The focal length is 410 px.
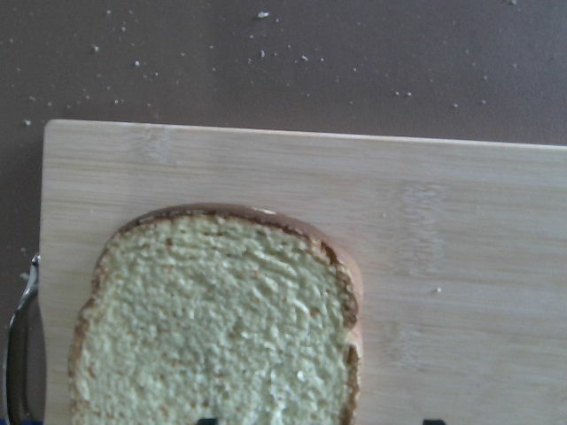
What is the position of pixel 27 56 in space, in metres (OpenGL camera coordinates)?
(-0.124, 0.075, -0.197)

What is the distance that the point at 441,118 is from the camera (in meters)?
0.176

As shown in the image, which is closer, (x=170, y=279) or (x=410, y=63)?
(x=170, y=279)

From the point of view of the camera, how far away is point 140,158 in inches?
6.84

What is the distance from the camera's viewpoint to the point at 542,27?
0.558 ft

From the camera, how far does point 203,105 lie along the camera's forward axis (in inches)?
7.41

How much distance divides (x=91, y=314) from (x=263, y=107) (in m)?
0.112

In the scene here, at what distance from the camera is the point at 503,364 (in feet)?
0.528

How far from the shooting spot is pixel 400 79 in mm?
178

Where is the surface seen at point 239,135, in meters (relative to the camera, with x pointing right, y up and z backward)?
(-0.019, 0.031, -0.169)

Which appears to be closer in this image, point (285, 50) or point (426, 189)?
point (426, 189)

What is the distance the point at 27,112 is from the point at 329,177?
15.0 centimetres

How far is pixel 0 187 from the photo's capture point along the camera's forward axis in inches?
7.96

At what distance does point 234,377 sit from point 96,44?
16.2cm

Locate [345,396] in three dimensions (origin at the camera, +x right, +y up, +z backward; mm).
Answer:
(23, -69, -153)

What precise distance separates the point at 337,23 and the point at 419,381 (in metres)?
0.155

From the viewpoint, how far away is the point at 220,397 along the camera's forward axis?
0.512 ft

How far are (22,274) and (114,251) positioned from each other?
83mm

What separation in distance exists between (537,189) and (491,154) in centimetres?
2.2

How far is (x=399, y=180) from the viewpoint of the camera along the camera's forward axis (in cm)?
16.2
